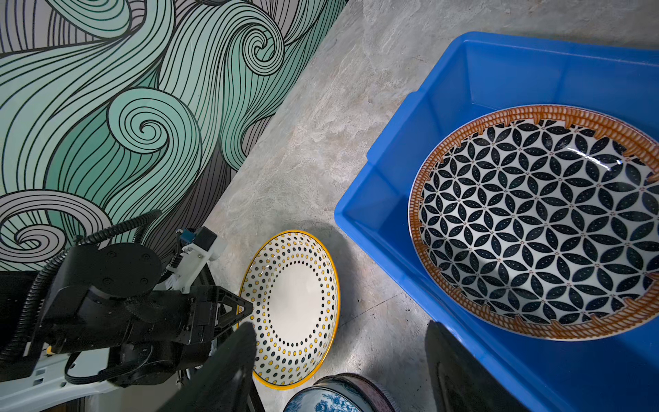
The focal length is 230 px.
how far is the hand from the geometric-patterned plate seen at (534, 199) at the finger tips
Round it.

25cm

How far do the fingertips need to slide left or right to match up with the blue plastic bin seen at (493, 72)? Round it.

17cm right

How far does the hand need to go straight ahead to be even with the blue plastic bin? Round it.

23cm

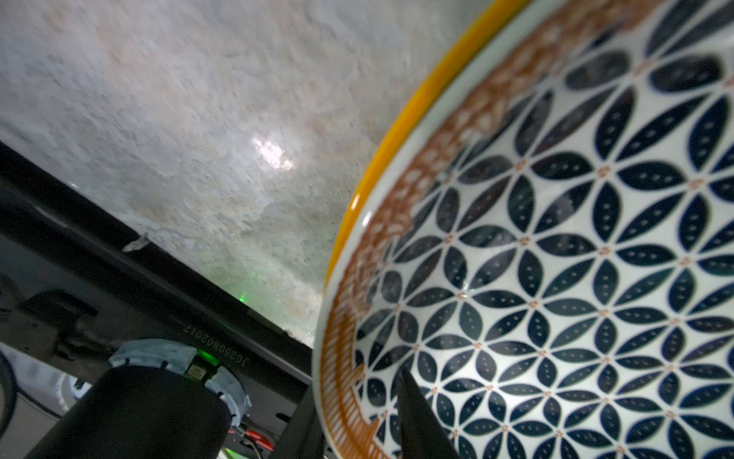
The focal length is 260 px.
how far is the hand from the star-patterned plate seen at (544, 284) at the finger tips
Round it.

8cm

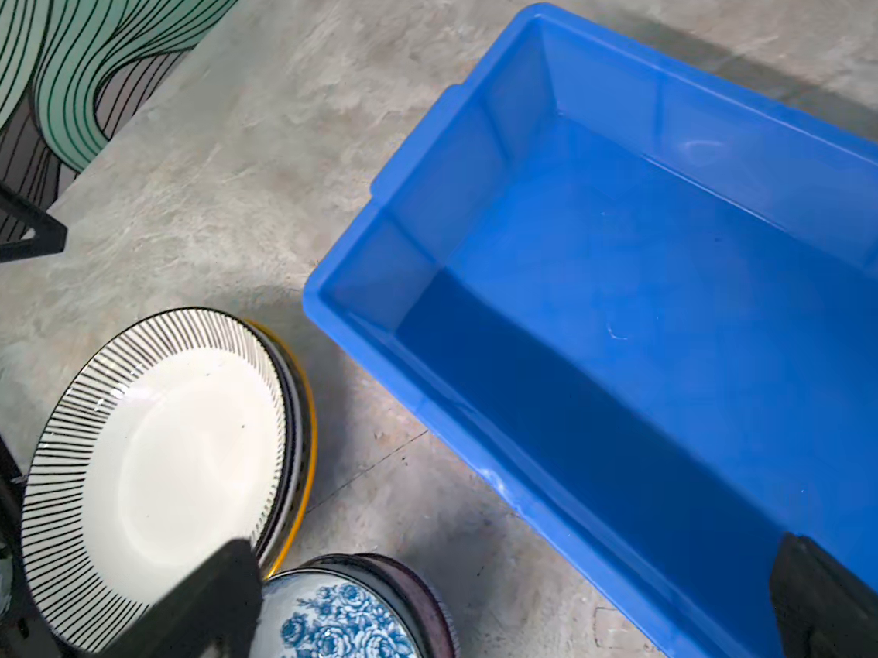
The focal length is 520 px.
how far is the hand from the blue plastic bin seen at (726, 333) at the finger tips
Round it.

28cm

